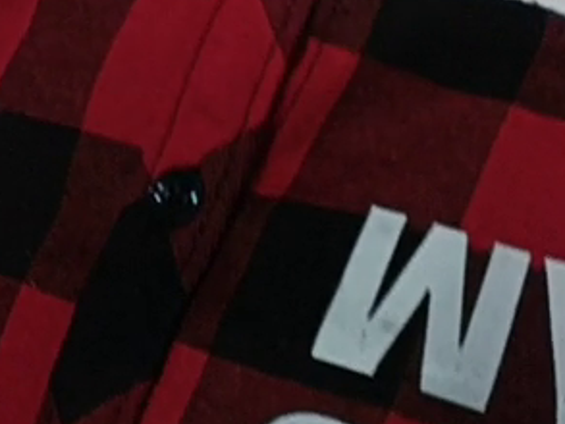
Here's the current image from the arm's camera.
(1) How much distance separates the camera from the point at column 193, row 232?
Solution: Maybe 5.5 inches.
(2) How far is it from the point at column 159, row 401 over to the point at column 332, row 81?
Solution: Best guess: 3.1 inches.
(3) camera to the point at column 112, row 209 distance pls
Solution: Approximately 5.7 inches.
(4) Estimate the distance between the camera and the point at column 542, row 126.
Solution: Somewhere near 5.5 inches.
